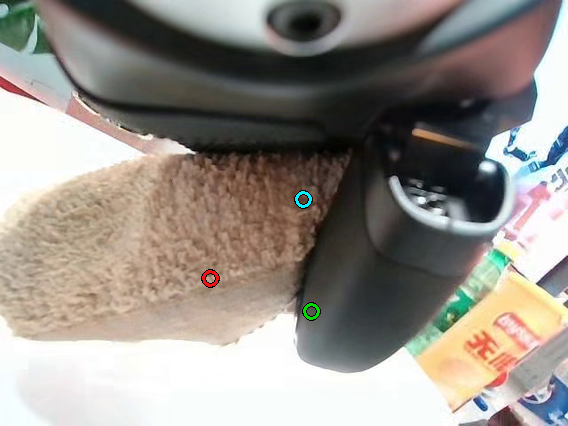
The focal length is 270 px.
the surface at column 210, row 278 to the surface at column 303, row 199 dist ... 1.4 in.
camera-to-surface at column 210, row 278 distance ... 3.2 in.
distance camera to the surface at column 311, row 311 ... 3.4 in.
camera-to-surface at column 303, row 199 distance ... 3.0 in.
